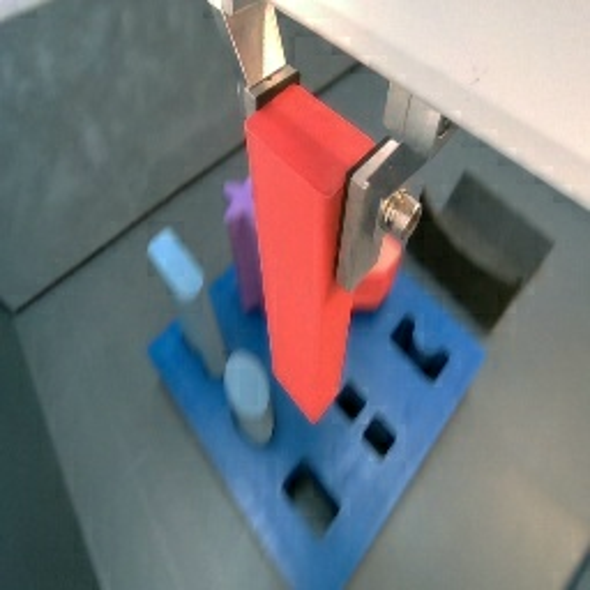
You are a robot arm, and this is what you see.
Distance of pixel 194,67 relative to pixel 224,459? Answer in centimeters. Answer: 39.2 cm
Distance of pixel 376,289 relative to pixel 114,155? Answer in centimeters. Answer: 35.1 cm
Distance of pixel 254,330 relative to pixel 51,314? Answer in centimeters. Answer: 25.9 cm
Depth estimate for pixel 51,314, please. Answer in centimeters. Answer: 42.5 cm
